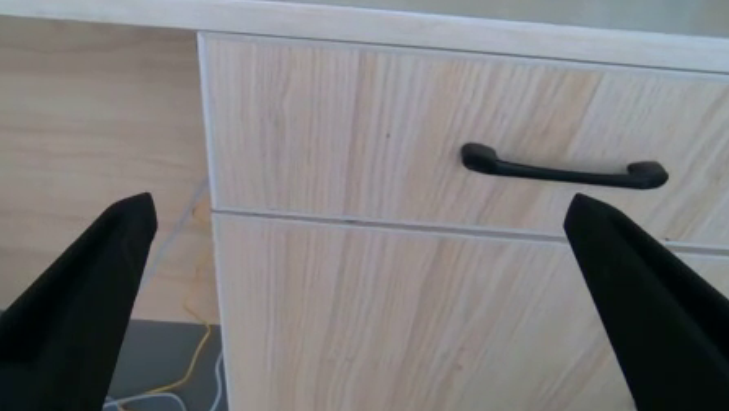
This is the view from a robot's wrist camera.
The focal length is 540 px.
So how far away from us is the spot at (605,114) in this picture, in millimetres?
The range from the camera to the spot at (605,114) is 317 mm.

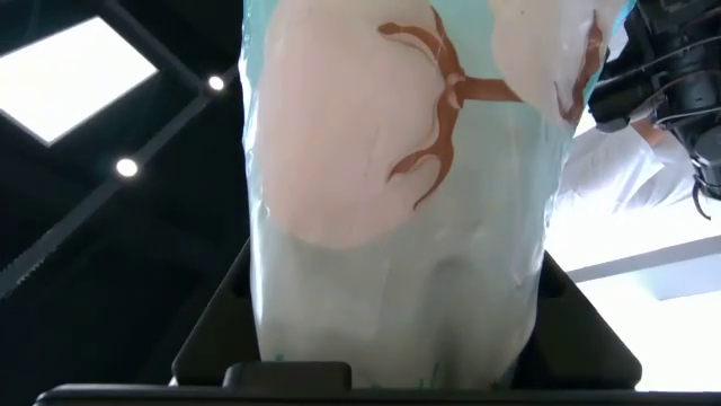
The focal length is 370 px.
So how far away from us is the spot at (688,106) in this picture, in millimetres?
The range from the camera to the spot at (688,106) is 332 mm.

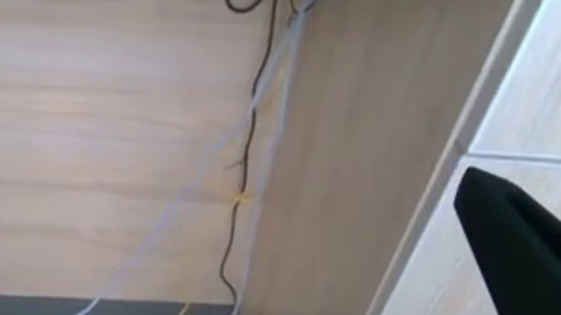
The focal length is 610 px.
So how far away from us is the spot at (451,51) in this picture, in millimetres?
The range from the camera to the spot at (451,51) is 485 mm.

